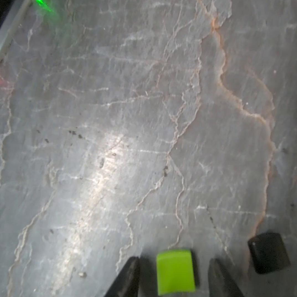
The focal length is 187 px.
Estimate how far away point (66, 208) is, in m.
0.104
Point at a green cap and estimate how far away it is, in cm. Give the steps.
Position in the image: (175, 271)
Opposite edges: (157, 273), (192, 269)
Apparent size = √((192 − 157)² + (273 − 269)²) = 35 px
True size ≈ 1.8 cm
Depth = focal length × true size ÷ apparent size = 187 × 1.8 ÷ 35 = 9.6 cm
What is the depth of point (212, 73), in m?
0.111
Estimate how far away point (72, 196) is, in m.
0.105
